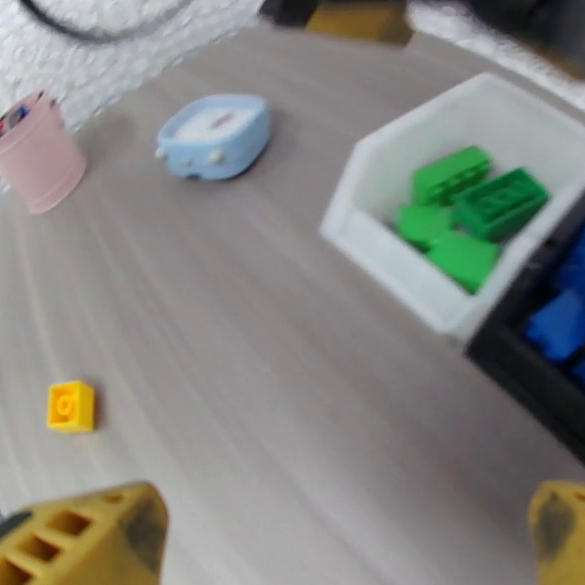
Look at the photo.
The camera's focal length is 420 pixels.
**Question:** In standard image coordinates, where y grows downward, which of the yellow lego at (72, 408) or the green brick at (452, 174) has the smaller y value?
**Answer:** the green brick

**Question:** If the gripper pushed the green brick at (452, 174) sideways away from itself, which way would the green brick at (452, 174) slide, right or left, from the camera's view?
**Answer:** right

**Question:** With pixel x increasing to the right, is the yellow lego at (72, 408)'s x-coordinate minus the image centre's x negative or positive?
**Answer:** negative

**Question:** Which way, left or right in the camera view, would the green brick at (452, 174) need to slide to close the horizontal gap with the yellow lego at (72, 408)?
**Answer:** left

